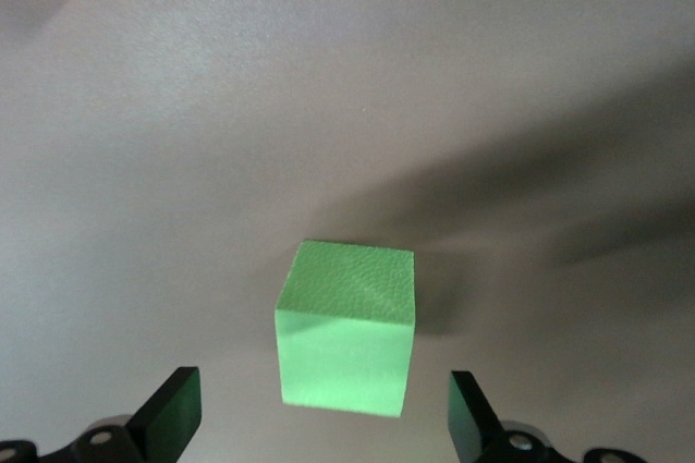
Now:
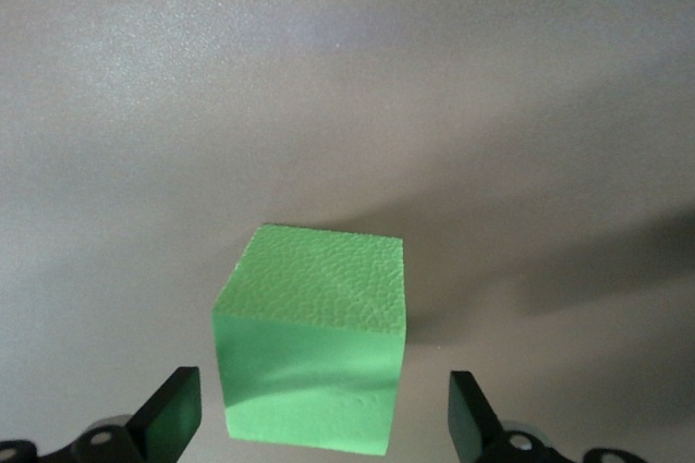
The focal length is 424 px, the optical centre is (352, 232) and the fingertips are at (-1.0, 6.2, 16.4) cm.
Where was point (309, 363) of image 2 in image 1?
[344, 347]
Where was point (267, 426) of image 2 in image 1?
[311, 393]
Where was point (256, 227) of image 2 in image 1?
[299, 242]
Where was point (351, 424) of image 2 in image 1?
[374, 392]
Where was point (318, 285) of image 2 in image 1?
[350, 289]
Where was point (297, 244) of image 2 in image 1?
[332, 256]
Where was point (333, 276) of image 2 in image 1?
[361, 282]
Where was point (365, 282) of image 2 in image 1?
[385, 287]
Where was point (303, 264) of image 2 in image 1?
[338, 272]
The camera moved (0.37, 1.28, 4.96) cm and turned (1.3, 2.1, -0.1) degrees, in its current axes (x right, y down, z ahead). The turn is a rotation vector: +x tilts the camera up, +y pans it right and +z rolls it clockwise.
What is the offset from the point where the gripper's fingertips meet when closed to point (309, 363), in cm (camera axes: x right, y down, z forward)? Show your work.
In image 1: (344, 347)
Lens distortion: small
Without the rotation = (344, 347) rotated by (-1.3, -2.1, 0.1) degrees = (328, 358)
Parallax in x = 328 − 309 = 19 px
Pixels from centre = 328 − 352 = -24 px
Depth = (focal length × move right − pixels from centre × move ahead) / parallax = (424 × 0.37 − (-24) × 4.96) / 19 = (156.88 − (-119.04)) / 19 = 275.92 / 19 = 14.5 cm
Right of the camera = (x − centre x) × depth / focal length = (309 − 352) × 14.5 / 424 = -1.5 cm
Down from the camera = (y − centre y) × depth / focal length = (363 − 232) × 14.5 / 424 = 4.5 cm
Offset = (right, down, depth) − fingertips = (-1.5, 4.5, 14.5) − (-1.0, 6.2, 16.4) = (-0.5, -1.7, -1.9) cm
Would closing now pinch that exact spot? no
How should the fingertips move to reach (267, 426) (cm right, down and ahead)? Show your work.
In image 1: (311, 393)
Lens distortion: small
Without the rotation = (311, 393) rotated by (-1.3, -2.1, 0.1) degrees = (295, 405)
Parallax in x = 295 − 267 = 28 px
Pixels from centre = 295 − 352 = -57 px
Depth = (focal length × move right − pixels from centre × move ahead) / parallax = (424 × 0.37 − (-57) × 4.96) / 28 = (156.88 − (-282.72)) / 28 = 439.6 / 28 = 15.7 cm
Right of the camera = (x − centre x) × depth / focal length = (267 − 352) × 15.7 / 424 = -3.1 cm
Down from the camera = (y − centre y) × depth / focal length = (426 − 232) × 15.7 / 424 = 7.2 cm
Offset = (right, down, depth) − fingertips = (-3.1, 7.2, 15.7) − (-1.0, 6.2, 16.4) = (-2.1, 1.0, -0.7) cm
Would closing now pinch that exact spot? maybe
